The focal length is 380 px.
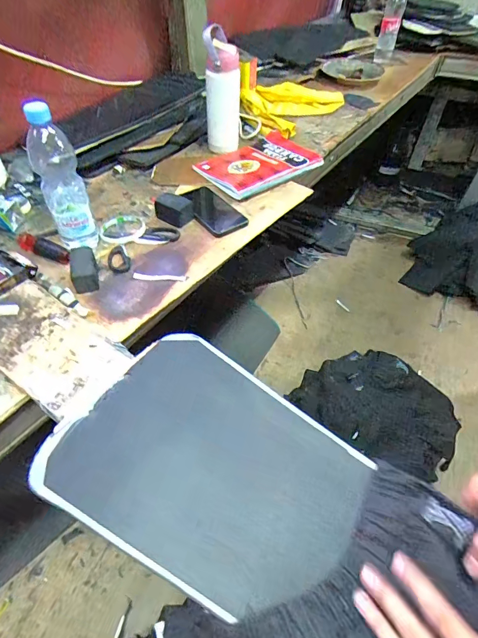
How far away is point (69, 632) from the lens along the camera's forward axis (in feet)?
3.183

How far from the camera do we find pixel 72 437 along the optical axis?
0.447 metres

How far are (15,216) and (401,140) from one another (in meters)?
1.846

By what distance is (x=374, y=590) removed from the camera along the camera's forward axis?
0.344m

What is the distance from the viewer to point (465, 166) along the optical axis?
213.3cm

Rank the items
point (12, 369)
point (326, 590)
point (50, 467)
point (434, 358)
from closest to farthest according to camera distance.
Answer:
point (326, 590)
point (50, 467)
point (12, 369)
point (434, 358)

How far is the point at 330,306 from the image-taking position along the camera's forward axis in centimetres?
165.5

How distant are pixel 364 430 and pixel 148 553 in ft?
2.530

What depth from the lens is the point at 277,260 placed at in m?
1.709

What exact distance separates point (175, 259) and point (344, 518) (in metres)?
0.465

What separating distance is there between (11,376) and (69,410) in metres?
0.104

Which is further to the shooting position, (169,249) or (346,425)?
(346,425)

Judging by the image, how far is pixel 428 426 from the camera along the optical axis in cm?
104.6

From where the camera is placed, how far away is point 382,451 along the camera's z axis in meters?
1.007

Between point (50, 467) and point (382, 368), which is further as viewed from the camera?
point (382, 368)

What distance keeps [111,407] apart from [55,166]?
1.298ft

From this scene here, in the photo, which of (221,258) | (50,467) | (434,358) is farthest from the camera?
(434,358)

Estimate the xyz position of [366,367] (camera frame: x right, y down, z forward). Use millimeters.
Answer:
(363, 138, 1090)

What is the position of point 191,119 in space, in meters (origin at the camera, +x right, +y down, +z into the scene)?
(-0.115, -0.480, 0.923)

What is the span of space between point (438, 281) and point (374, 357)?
827mm

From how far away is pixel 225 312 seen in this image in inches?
58.52

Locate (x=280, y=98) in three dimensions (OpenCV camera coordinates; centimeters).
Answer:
(11.6, -61.0, 106.3)

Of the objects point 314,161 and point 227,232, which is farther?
point 314,161
